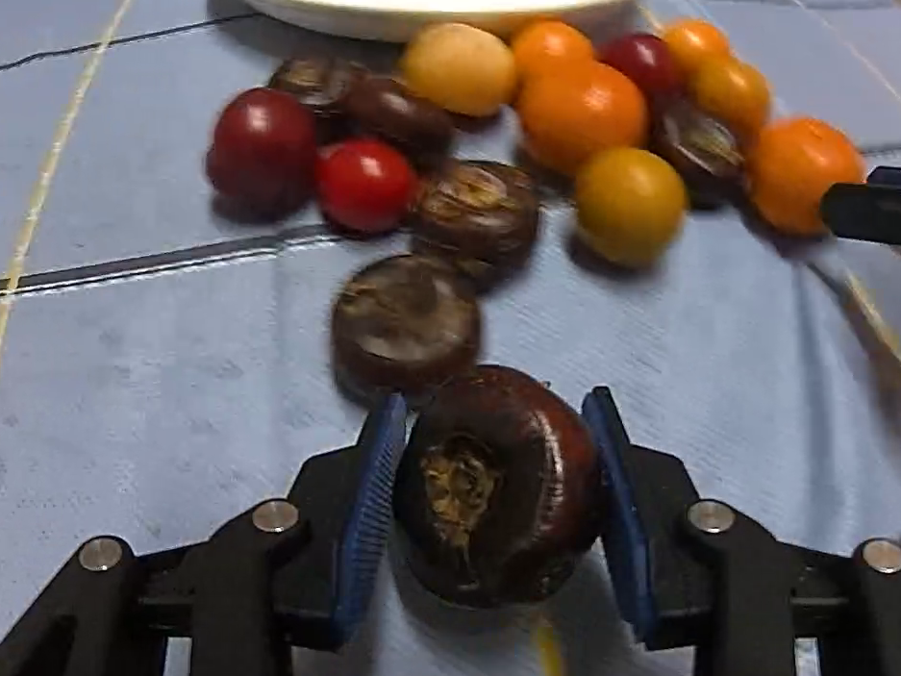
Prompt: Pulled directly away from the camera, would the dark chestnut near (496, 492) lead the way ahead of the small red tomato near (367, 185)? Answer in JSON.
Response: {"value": "no"}

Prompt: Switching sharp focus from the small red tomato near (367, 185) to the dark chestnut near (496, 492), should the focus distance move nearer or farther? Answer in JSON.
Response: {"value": "nearer"}

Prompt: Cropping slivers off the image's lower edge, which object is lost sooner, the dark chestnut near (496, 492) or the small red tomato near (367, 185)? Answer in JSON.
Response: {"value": "the dark chestnut"}

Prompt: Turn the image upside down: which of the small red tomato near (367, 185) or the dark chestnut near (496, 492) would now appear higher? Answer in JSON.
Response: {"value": "the dark chestnut"}

